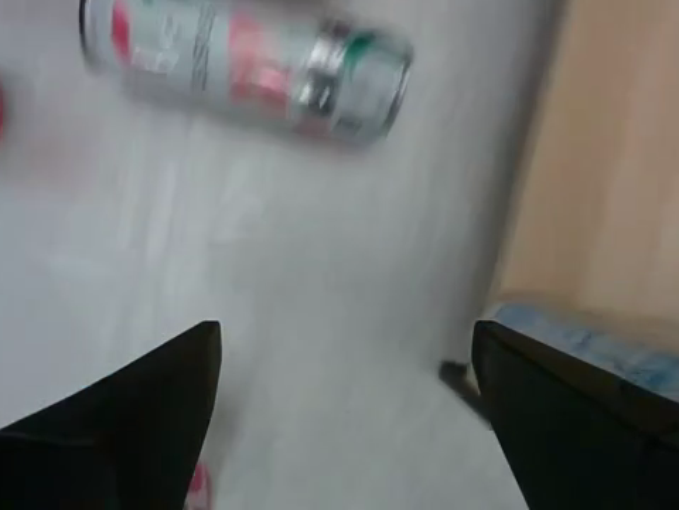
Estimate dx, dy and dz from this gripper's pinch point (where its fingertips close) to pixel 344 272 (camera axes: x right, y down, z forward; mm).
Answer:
(2, -9, 177)

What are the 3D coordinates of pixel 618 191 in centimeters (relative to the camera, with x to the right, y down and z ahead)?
(14.9, -3.4, 25.7)

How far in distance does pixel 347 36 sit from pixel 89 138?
0.16m

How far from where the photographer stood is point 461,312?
0.30 metres

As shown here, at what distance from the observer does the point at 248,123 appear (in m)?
0.27

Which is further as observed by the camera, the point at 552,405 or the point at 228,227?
the point at 228,227

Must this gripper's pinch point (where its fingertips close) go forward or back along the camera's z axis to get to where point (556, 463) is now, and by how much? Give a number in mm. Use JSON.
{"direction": "back", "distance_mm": 31}

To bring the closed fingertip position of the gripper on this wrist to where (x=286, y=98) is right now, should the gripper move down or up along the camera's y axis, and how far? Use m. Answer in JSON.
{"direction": "up", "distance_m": 0.097}

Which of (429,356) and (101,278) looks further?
(429,356)

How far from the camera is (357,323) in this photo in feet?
0.95

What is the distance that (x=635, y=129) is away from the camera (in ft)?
0.84

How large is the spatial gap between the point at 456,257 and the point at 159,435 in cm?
25.0

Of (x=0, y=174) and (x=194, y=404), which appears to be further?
(x=0, y=174)

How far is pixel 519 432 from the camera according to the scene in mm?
89

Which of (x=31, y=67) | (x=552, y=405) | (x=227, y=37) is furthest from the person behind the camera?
(x=31, y=67)

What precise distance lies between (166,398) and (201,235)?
212 mm

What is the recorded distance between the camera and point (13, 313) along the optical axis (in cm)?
26.0

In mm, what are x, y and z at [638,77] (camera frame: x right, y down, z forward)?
(156, -93, 253)

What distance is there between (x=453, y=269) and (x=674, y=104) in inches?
5.67

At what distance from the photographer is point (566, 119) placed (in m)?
0.25

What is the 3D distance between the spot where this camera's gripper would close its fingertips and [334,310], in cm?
17.9

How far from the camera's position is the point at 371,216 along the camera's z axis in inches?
11.25

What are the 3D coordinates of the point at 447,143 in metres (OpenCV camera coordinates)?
(0.066, -0.068, 0.289)

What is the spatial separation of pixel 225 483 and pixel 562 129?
28.6cm

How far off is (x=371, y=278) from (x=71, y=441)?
245mm

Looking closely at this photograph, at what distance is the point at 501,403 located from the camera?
0.10 meters

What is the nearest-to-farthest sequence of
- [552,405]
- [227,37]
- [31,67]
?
[552,405] < [227,37] < [31,67]
